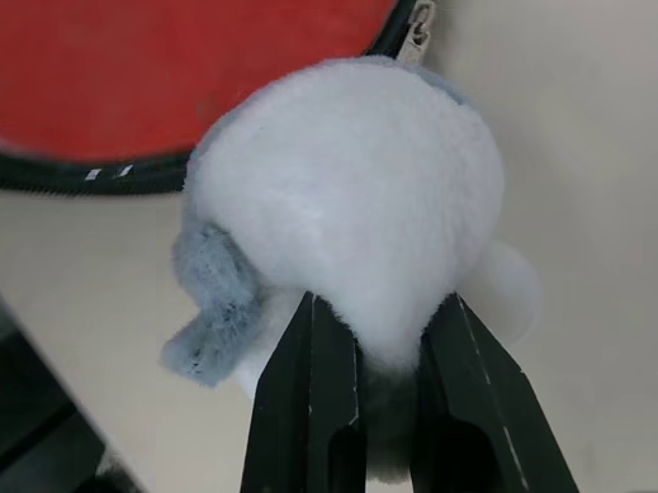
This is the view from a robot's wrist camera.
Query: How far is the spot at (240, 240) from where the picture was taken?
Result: 85mm
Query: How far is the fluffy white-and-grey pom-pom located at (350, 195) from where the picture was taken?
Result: 72mm
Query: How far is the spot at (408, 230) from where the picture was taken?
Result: 72mm
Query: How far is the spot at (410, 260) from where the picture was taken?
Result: 71mm
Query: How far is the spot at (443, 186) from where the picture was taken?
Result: 76mm
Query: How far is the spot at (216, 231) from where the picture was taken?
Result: 88mm
